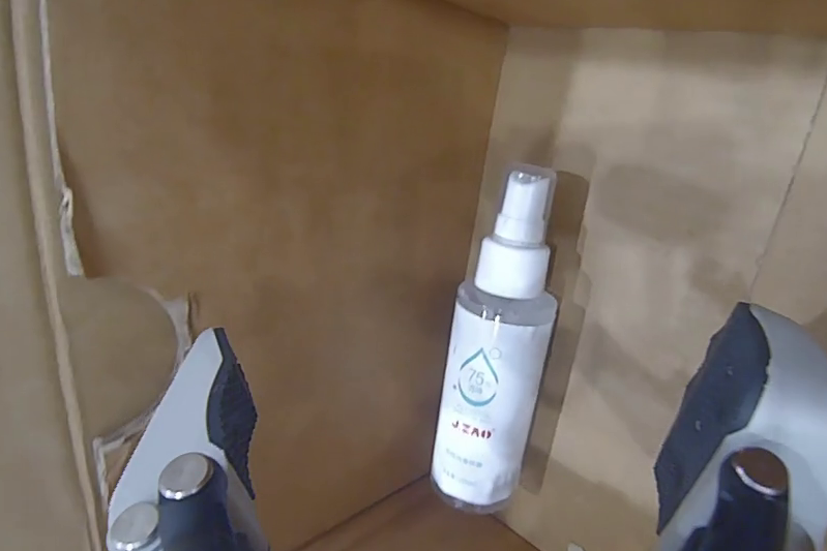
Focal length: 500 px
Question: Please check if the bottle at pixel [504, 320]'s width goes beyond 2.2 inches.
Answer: no

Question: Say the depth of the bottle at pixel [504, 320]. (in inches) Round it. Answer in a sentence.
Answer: Measured from the camera, the bottle at pixel [504, 320] is 7 inches away.

